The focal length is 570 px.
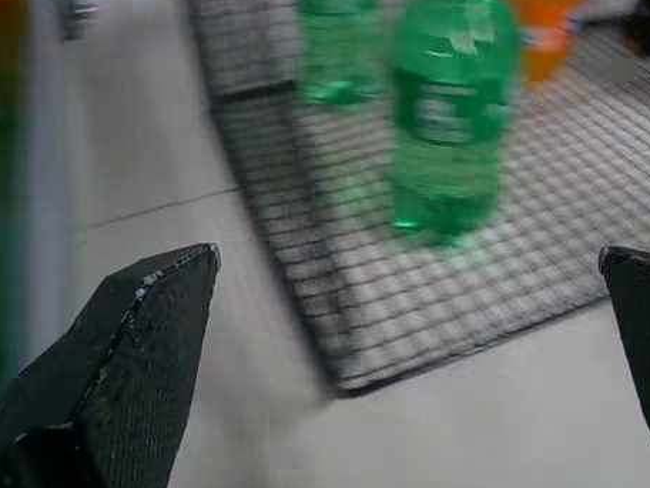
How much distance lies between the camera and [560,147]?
1.146 ft

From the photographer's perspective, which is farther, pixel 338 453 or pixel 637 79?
pixel 637 79

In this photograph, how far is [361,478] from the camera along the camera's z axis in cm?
20.4

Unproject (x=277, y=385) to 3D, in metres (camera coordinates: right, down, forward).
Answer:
(-0.019, 0.058, 0.235)

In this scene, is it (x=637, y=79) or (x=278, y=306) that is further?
(x=637, y=79)

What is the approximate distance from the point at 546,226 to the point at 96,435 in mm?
279

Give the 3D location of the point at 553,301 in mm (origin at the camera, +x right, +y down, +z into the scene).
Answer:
(108, 27, 259)

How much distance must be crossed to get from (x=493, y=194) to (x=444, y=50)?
0.089 m

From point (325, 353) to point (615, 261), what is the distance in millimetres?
164

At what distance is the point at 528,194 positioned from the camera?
318 mm

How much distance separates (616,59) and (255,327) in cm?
36.7

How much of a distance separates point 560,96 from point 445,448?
11.44 inches

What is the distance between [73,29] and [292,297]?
389mm

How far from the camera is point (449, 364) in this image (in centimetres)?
23.6

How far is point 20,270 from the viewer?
212 mm

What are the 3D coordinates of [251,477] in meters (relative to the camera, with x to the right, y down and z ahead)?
(-0.026, 0.085, 0.208)

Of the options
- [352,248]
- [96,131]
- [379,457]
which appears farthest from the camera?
[96,131]

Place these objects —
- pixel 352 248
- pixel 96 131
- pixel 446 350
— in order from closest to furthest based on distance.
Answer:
pixel 446 350
pixel 352 248
pixel 96 131

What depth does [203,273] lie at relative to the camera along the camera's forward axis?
0.325 feet

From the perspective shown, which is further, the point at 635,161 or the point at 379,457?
the point at 635,161

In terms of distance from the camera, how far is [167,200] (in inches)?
13.11

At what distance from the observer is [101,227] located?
32.2 centimetres

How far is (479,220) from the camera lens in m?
0.290
